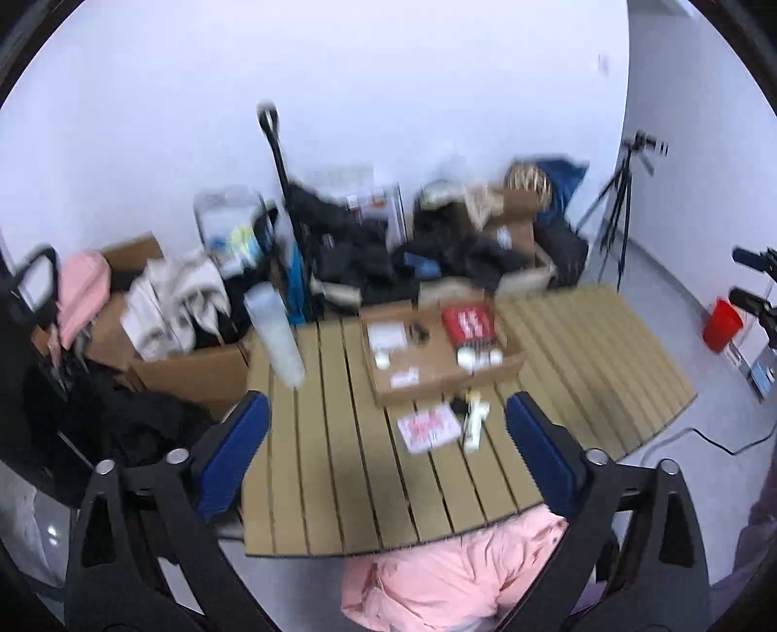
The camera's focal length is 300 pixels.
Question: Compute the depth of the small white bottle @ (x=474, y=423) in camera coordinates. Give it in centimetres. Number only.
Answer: 49.8

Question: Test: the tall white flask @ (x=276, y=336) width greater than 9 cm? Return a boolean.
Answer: false

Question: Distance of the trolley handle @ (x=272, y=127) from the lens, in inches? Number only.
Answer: 26.6

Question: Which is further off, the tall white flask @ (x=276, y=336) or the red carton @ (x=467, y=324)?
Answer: red carton

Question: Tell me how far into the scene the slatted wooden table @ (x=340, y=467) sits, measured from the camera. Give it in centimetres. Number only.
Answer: 46.9

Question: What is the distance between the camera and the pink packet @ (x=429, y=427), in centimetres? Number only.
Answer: 51.1

